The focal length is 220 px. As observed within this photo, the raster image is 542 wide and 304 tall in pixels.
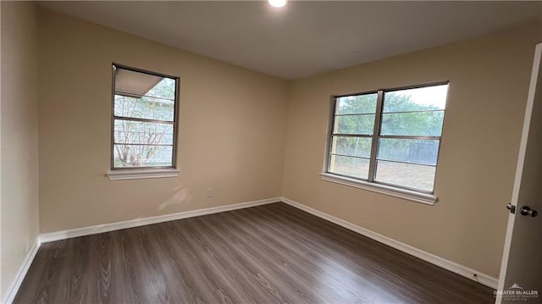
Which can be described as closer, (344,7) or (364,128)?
(344,7)

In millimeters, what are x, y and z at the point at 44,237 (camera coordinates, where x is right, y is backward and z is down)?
(-2422, -2398, 914)

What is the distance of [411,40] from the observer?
2.41m

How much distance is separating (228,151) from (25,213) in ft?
7.71

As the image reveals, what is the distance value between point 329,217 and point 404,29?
2.69 m

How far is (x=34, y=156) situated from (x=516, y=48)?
4600 millimetres

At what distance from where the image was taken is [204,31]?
2.52 meters

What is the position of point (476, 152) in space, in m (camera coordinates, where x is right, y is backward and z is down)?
(2.05, -2.24, 0.01)

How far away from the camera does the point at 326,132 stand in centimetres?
372

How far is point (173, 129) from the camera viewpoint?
3.20 meters

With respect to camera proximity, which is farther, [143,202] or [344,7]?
[143,202]

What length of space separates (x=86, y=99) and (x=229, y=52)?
1.79m

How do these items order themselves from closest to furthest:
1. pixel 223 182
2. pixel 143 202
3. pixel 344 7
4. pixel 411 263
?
1. pixel 344 7
2. pixel 411 263
3. pixel 143 202
4. pixel 223 182

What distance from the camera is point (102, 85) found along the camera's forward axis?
2.59m

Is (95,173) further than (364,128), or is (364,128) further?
(364,128)

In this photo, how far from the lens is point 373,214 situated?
303 centimetres

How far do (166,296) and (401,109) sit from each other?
10.5ft

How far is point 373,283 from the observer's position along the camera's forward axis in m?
2.07

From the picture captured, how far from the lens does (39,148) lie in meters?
2.29

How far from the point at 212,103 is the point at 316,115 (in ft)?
5.68

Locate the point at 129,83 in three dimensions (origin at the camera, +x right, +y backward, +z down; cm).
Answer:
(-179, -284, -87)

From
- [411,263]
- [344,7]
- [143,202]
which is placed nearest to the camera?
[344,7]

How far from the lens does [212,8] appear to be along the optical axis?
2053 mm
